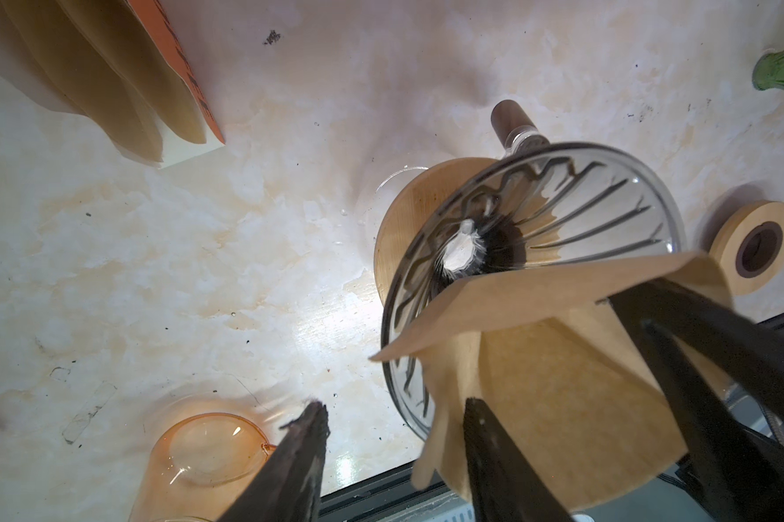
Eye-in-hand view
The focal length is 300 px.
* **left/right shift for the brown paper coffee filter located at column 80, row 72 (mm; positive means left):** 149
* **end effector approach distance the brown paper coffee filter located at column 80, row 72 (mm):** 104
* **up/down move to align with the brown paper coffee filter located at column 80, row 72 (tool frame) (mm; count down as positive):** -96
